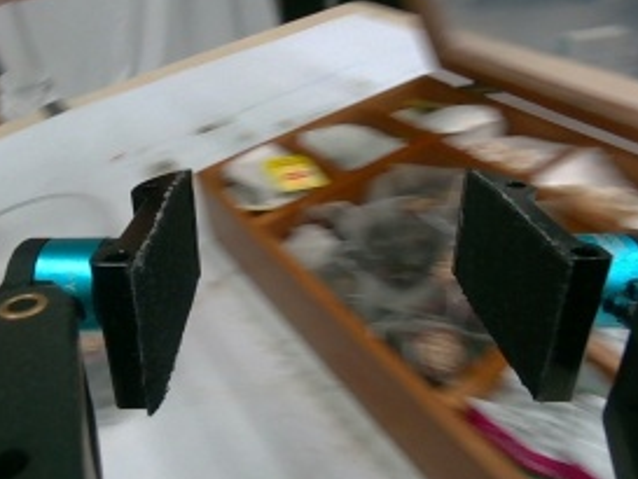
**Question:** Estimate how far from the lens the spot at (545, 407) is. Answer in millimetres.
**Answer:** Roughly 175 millimetres.

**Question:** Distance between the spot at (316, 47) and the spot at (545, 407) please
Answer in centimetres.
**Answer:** About 48.9 centimetres, straight-line.

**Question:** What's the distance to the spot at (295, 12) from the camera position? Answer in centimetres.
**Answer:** 207.0 centimetres.

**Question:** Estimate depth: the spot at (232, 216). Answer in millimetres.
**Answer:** It's about 266 millimetres away.

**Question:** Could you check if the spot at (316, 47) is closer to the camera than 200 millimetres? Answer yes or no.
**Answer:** no

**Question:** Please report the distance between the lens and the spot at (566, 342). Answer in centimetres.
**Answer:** Its depth is about 8.6 centimetres.

